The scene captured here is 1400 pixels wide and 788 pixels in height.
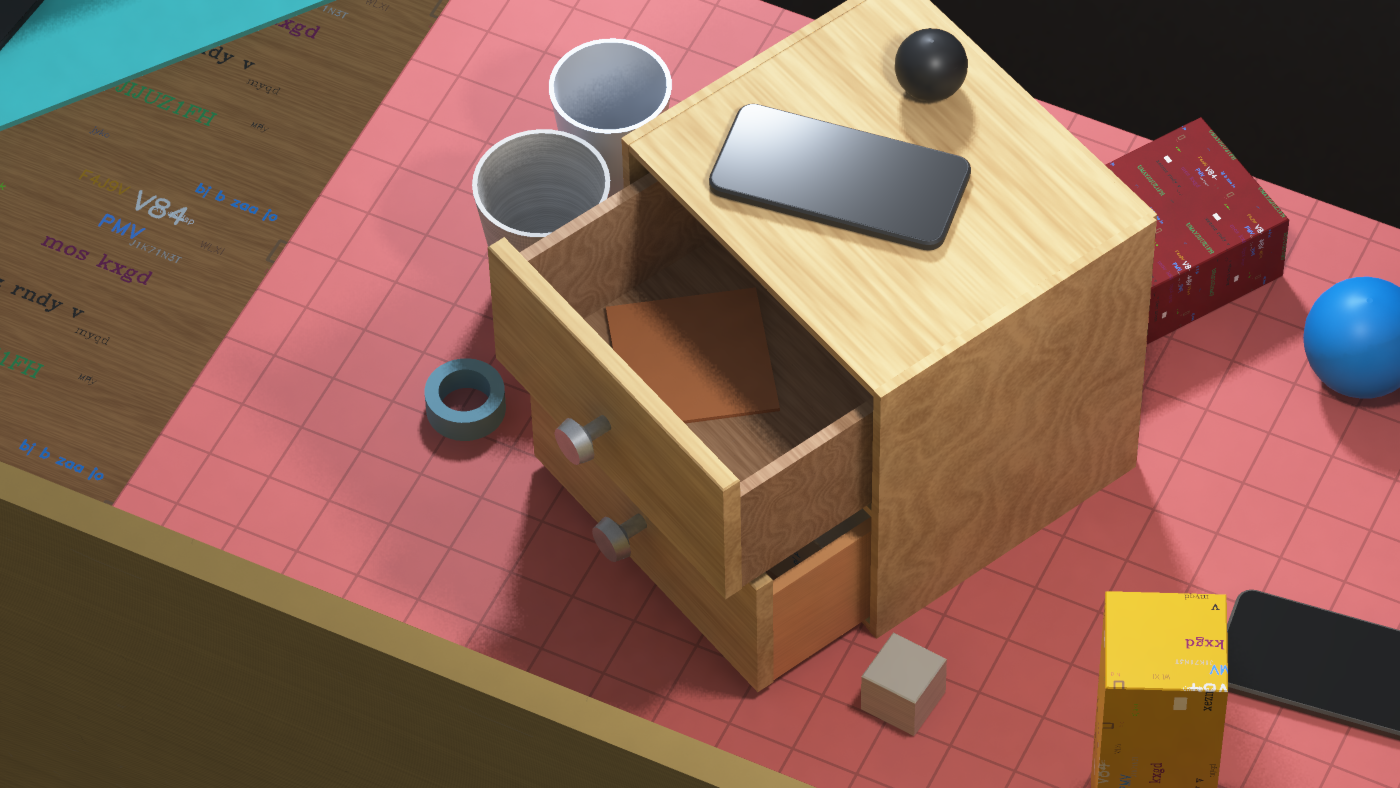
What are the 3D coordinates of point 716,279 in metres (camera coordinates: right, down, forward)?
(0.010, -0.068, 3.250)

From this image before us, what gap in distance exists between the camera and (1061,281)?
3.099m

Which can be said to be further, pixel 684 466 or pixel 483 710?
pixel 684 466

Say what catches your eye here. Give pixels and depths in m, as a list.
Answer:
- tile (699, 353): 3.213 m
- phone (840, 176): 3.137 m

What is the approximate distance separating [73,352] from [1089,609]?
145.3cm

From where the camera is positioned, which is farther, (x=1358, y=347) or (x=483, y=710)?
(x=1358, y=347)

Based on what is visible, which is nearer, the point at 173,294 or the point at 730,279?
the point at 730,279

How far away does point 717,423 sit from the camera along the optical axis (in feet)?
10.454

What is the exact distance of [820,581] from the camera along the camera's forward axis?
10.429 feet

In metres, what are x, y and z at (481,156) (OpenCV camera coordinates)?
(-0.139, -0.151, 3.472)

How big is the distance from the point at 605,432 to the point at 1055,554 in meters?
0.322

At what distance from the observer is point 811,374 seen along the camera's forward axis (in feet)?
10.520

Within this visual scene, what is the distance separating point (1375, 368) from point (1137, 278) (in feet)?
0.706

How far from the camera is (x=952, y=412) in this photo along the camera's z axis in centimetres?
311.9

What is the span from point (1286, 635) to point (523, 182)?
0.552 m

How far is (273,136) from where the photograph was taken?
4624mm

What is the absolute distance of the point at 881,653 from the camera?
3197 millimetres

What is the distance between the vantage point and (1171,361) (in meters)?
3.367
